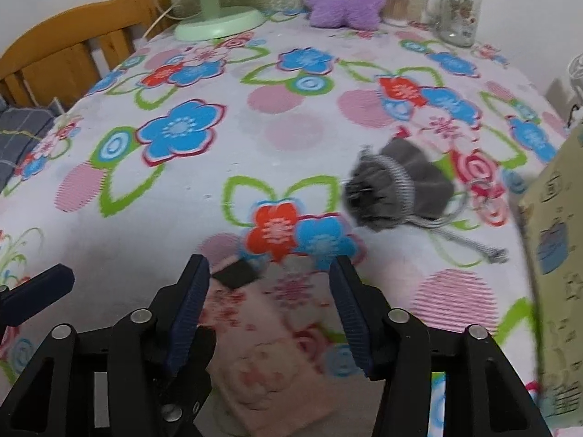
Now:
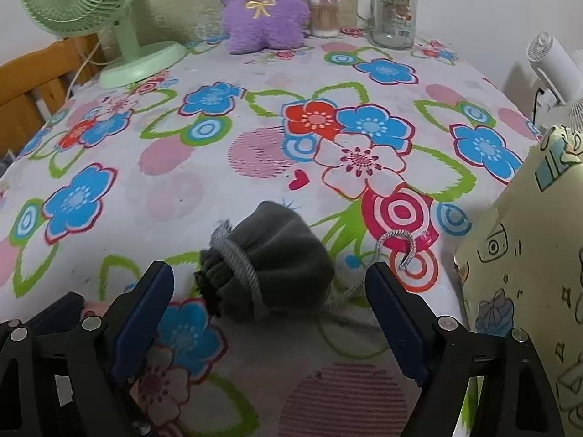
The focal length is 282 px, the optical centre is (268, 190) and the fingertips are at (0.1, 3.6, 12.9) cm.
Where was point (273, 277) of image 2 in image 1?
[421, 187]
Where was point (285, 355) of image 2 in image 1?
[412, 259]
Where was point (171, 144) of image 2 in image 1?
[279, 91]
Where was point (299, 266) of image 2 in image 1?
[437, 181]
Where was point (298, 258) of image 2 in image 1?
[433, 178]
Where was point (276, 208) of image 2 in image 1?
[406, 142]
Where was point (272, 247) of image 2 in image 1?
[415, 166]
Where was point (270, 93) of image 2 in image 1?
[361, 64]
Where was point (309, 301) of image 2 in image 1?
[437, 211]
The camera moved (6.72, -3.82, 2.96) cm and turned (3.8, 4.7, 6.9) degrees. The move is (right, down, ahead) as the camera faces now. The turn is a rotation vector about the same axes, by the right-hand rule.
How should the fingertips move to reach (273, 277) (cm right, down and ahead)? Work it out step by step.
Match in image 1: (421, 187)
Lens distortion: too large to triangulate
Depth by eye ≈ 11.1 cm
Right of the camera = (x − centre x) × depth / focal length = (273 − 268) × 11.1 / 282 = 0.2 cm
Down from the camera = (y − centre y) × depth / focal length = (277 − 190) × 11.1 / 282 = 3.4 cm
Offset = (right, down, depth) − fingertips = (0.2, 3.4, 11.1) − (0.1, 3.6, 12.9) = (0.1, -0.2, -1.8) cm
Is that point where the fingertips would close? yes
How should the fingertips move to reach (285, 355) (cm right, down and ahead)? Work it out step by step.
Match in image 1: (412, 259)
Lens distortion: too large to triangulate
Depth by eye ≈ 11.8 cm
Right of the camera ≈ 0.8 cm
Down from the camera ≈ 7.9 cm
Offset = (right, down, depth) − fingertips = (0.8, 7.9, 11.8) − (0.1, 3.6, 12.9) = (0.7, 4.3, -1.1) cm
Is that point where the fingertips would close? no
